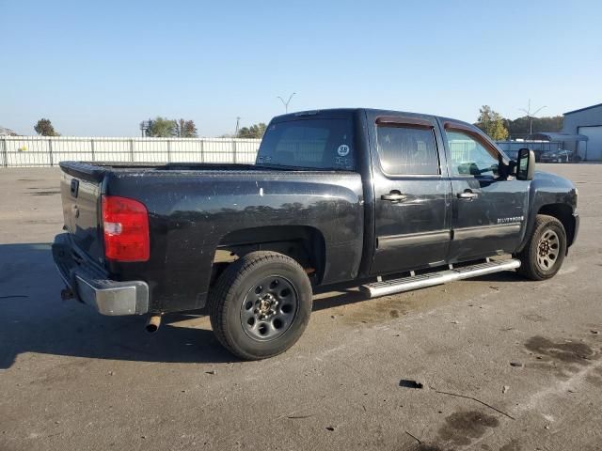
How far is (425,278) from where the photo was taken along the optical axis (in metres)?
4.82

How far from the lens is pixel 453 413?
308 centimetres

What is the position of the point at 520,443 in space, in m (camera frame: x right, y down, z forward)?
(1.22, 1.22, 2.78)

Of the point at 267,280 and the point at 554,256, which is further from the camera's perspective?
the point at 554,256

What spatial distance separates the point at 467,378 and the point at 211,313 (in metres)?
1.90

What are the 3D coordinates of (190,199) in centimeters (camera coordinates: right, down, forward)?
(-75, -17, 336)

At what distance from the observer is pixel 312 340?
4234mm

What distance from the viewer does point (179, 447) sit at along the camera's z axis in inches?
107

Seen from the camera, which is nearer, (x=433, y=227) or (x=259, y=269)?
(x=259, y=269)

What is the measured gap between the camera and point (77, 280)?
353cm

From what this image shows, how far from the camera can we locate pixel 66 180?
4348mm

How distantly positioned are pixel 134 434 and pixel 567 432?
249cm

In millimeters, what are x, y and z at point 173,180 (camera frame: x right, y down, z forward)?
(-849, -298, 3318)

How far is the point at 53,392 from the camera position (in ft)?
10.9

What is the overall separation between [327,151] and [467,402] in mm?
2437

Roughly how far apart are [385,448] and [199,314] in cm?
259

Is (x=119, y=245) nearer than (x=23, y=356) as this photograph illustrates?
Yes

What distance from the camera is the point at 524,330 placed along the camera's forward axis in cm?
451

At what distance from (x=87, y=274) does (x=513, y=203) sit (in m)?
4.29

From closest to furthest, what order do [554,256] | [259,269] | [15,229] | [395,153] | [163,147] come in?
[259,269], [395,153], [554,256], [15,229], [163,147]

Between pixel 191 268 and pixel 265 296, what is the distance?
650 millimetres

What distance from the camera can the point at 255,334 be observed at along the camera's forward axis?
149 inches

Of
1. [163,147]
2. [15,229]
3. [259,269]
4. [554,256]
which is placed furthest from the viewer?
[163,147]
